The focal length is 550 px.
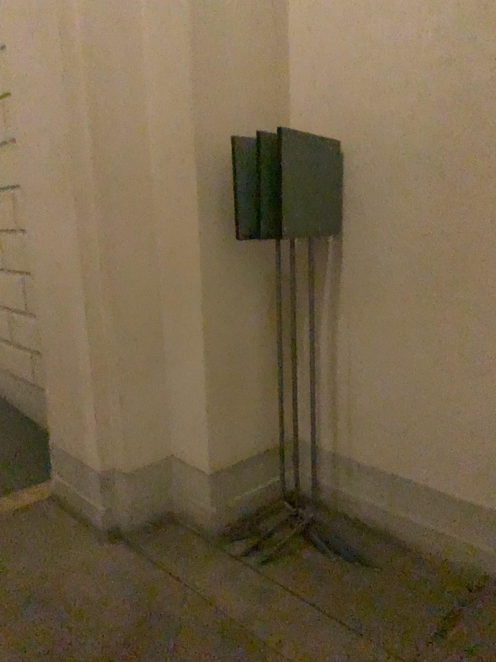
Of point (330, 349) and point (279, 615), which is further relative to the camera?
point (330, 349)

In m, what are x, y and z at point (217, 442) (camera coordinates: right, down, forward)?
(-0.14, 0.56, 2.58)

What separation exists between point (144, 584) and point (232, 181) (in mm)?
1720

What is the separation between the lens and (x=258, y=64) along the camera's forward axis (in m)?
2.43

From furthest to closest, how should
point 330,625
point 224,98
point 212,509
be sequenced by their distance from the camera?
1. point 212,509
2. point 224,98
3. point 330,625

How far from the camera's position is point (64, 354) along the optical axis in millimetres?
2701

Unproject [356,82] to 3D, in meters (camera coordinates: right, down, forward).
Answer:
(0.46, -1.02, 2.31)

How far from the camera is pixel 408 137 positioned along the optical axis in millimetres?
2180

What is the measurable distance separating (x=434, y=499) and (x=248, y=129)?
1.82 m

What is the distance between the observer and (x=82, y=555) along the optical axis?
2457 mm

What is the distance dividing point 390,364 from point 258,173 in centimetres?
101

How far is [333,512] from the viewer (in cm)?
277

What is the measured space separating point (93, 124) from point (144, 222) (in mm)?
456

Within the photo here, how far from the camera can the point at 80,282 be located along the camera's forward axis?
2.43 m

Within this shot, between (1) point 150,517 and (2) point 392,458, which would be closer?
(2) point 392,458

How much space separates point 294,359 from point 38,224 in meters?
1.42

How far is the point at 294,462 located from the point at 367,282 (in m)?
1.09

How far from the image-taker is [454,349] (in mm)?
2182

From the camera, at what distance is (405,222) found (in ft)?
7.39

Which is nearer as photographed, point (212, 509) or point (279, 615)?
point (279, 615)

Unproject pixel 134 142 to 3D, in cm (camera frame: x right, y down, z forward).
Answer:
(-50, -80, 240)

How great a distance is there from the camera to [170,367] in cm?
259

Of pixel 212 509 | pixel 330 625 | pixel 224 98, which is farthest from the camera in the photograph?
pixel 212 509
